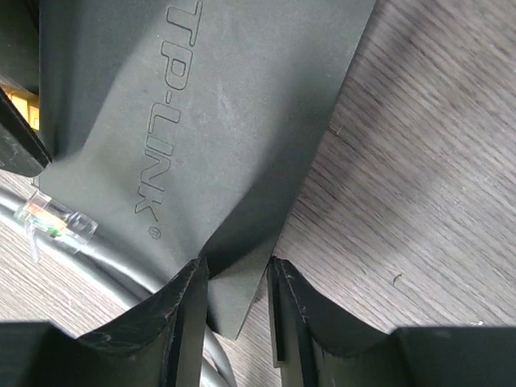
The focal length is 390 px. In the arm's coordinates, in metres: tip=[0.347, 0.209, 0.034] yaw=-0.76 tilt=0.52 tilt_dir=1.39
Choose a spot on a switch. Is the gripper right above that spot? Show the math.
Switch: at (226, 100)
Spot straight below the gripper: (239, 266)
Error right in the image ≈ -0.003 m
Error up in the image ≈ 0.062 m
Image right, in the arm's axes = (cos(yaw), sin(yaw)) = (cos(-0.76), sin(-0.76)) = (0.725, -0.689)
Image up, in the arm's axes = (-sin(yaw), cos(yaw)) = (0.689, 0.725)
Move = error right × image right + error up × image up = -0.003 × (0.725, -0.689) + 0.062 × (0.689, 0.725) = (0.041, 0.047) m
Target = tip + move = (0.347, 0.209) + (0.041, 0.047) = (0.388, 0.256) m
Distance to move = √(0.041² + 0.047²) = 0.062 m
Lined up (within 0.02 m)? 0.062 ≥ 0.02, so no
